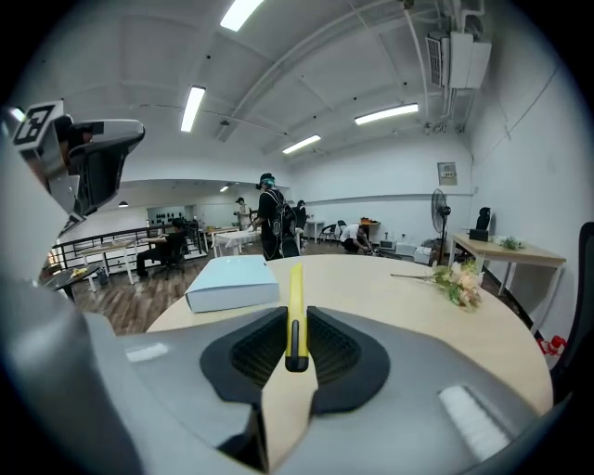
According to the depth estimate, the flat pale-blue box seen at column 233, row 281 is 0.35 metres from the camera.
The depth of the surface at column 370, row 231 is 4.11 metres.
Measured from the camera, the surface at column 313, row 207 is 5.34 metres away.
